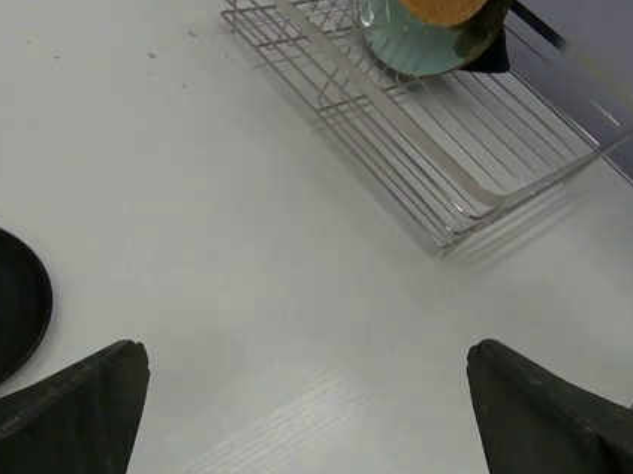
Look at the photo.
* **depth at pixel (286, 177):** 566 mm
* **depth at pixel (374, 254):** 536 mm
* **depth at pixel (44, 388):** 106 mm
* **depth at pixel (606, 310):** 579 mm
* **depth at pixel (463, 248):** 576 mm
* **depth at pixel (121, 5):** 658 mm
